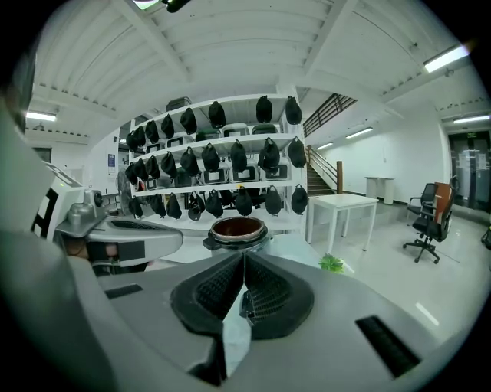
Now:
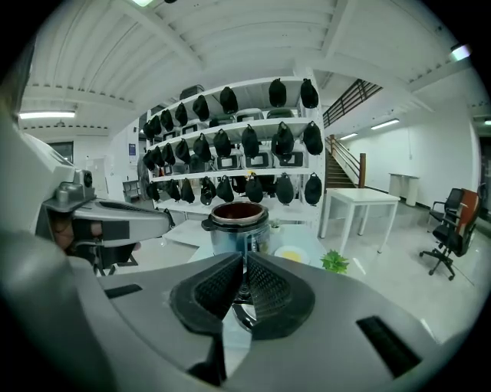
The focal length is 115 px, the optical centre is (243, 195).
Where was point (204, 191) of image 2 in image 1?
[192, 205]
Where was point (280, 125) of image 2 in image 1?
[267, 141]
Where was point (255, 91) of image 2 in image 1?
[242, 106]
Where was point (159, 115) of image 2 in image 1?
[143, 126]
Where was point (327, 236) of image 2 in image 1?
[314, 241]
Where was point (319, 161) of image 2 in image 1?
[303, 173]
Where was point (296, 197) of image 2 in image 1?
[282, 206]
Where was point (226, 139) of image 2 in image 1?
[214, 154]
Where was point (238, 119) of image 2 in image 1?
[225, 134]
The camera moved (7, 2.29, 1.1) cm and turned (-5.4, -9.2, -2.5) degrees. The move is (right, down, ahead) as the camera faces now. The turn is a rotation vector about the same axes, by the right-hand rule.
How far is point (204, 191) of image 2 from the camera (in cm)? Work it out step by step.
Same point in image 1: (192, 205)
Lens distortion: small
With the camera's turn undone = (192, 205) rotated by (5.4, 9.2, 2.5) degrees = (213, 192)
Shift in x = 213 - 204 = 9 px, too small to triangulate
Depth by eye ≈ 115.5 cm
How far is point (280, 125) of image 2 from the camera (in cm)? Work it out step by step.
Same point in image 1: (267, 141)
Lens distortion: too large to triangulate
Depth by eye ≈ 82.5 cm
